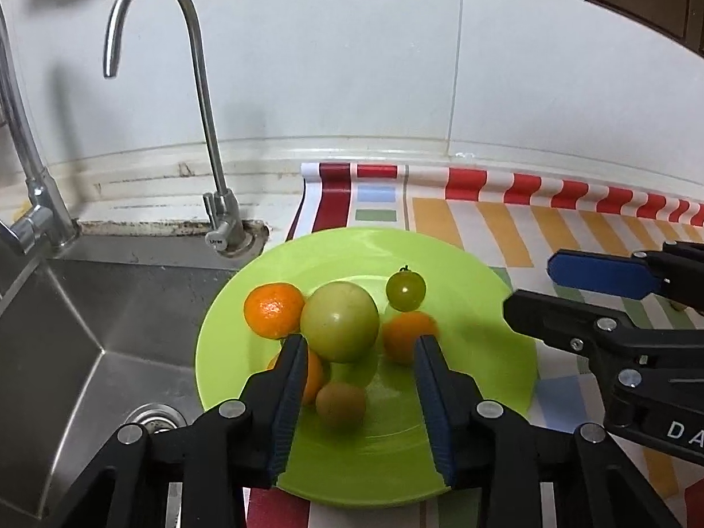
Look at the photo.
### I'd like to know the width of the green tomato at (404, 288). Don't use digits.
three centimetres

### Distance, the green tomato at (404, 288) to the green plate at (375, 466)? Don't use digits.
twelve centimetres

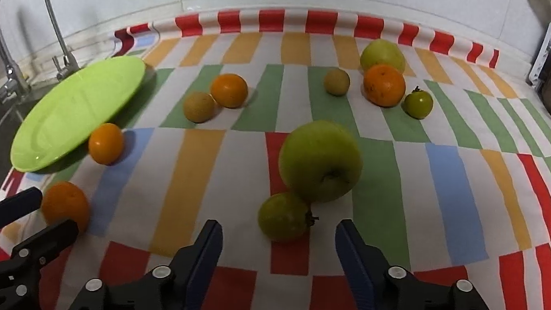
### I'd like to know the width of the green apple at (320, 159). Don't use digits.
five centimetres

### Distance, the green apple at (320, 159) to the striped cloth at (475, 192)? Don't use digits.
fourteen centimetres

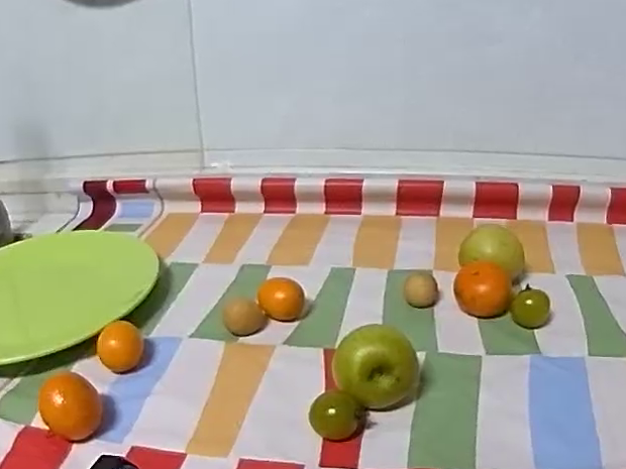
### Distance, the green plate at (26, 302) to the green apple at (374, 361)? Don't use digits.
thirty-two centimetres

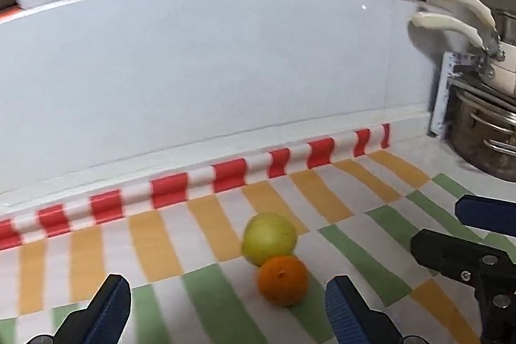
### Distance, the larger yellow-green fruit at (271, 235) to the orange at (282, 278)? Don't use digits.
four centimetres

